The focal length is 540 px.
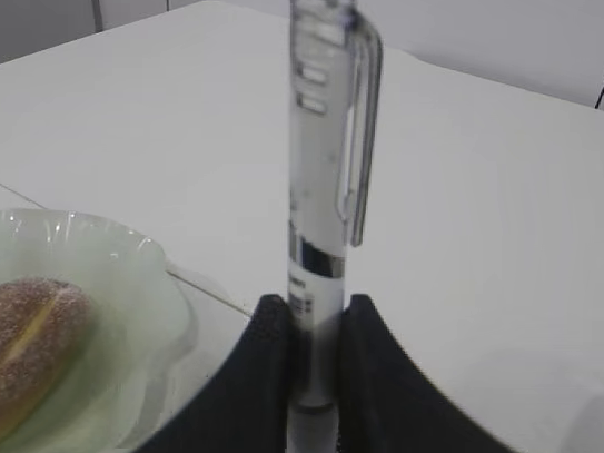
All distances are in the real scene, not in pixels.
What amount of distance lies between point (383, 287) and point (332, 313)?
339 mm

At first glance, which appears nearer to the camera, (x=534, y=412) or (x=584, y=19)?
(x=534, y=412)

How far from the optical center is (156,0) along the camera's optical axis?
1.125 m

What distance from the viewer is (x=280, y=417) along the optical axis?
9.0 cm

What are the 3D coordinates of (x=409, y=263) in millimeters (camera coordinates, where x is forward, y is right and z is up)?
(465, 92, -31)

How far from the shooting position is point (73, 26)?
122.9 cm

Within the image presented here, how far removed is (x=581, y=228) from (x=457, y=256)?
13.6cm

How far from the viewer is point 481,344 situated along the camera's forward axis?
0.400m

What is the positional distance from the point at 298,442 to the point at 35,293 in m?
0.269

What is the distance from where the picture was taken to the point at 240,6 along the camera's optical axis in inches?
39.34

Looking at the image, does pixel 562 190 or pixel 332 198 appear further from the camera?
pixel 562 190

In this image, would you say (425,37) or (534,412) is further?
(425,37)

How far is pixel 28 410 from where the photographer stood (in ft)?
1.051

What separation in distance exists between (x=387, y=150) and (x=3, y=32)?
0.918m

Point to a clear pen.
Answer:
[322, 173]

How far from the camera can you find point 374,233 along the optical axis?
19.49 inches

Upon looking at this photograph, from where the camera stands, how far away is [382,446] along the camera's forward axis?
6.8cm

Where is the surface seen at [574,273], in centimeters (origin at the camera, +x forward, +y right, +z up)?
(46.4, 23.2, -3.9)
